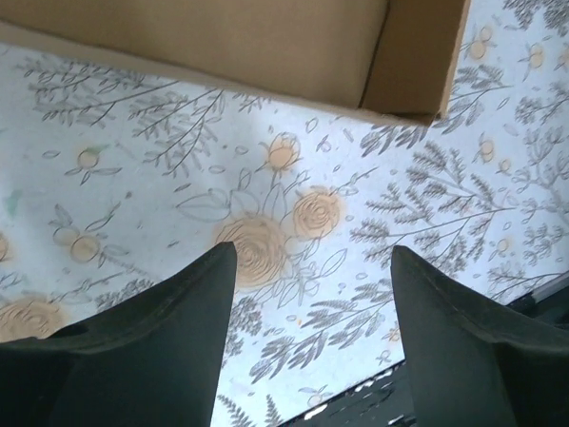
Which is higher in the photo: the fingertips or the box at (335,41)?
the box at (335,41)
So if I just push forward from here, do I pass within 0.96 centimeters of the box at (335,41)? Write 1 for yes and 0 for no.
0
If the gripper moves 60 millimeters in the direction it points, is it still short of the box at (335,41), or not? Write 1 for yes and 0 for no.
1
